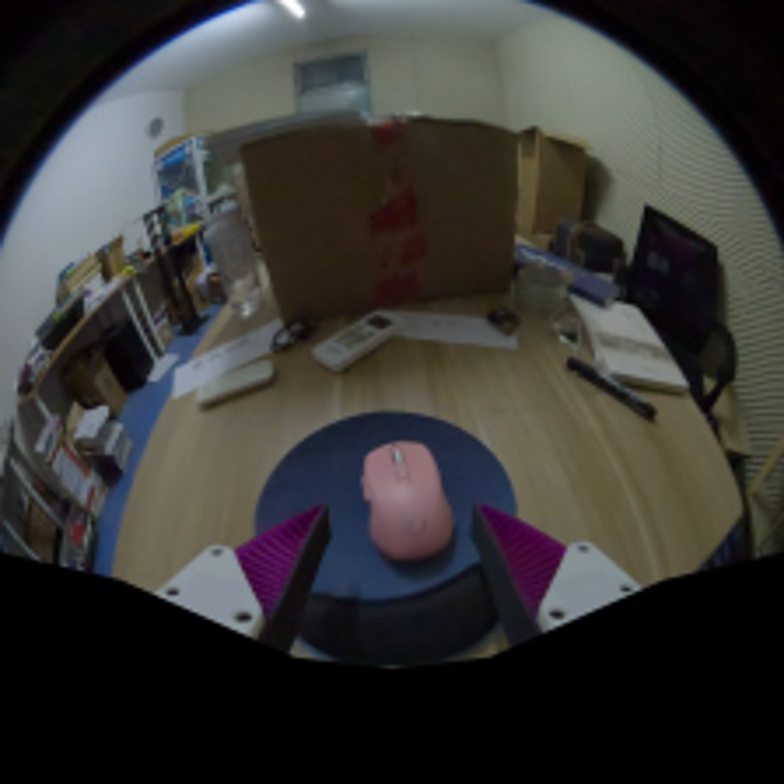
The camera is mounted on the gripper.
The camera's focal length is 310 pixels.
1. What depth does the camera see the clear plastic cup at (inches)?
Approximately 17.2 inches
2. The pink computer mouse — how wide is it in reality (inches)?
Approximately 2.0 inches
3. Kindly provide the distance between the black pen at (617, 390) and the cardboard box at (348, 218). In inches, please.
Approximately 16.9 inches
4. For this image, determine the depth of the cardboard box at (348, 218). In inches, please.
Approximately 15.0 inches
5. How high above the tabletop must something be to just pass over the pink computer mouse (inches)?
Approximately 1.6 inches
